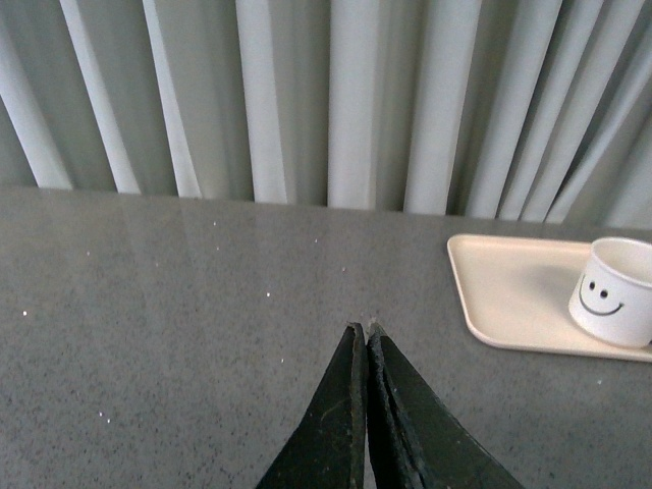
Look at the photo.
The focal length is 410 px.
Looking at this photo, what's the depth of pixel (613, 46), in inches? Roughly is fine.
19 in.
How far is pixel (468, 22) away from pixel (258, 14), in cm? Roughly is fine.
26 cm.
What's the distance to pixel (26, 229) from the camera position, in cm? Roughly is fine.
61 cm.
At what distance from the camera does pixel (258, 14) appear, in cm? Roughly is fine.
51 cm.
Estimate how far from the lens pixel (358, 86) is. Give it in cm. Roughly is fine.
56 cm.
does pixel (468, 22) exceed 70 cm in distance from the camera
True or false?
False.
